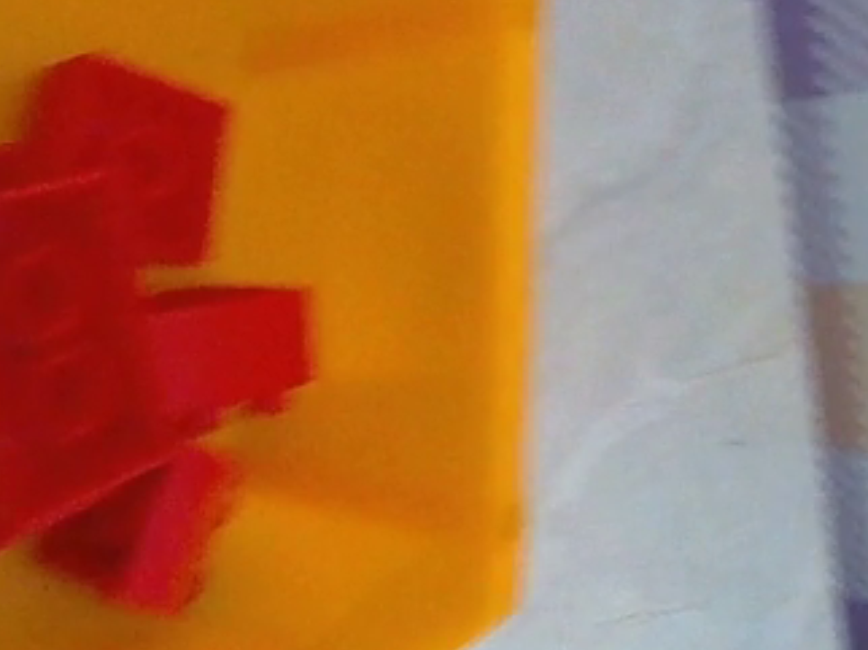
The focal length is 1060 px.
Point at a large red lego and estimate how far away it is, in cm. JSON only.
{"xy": [103, 114], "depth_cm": 18.5}
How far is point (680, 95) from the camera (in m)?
0.36
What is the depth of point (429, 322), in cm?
18.4
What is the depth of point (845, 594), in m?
0.55
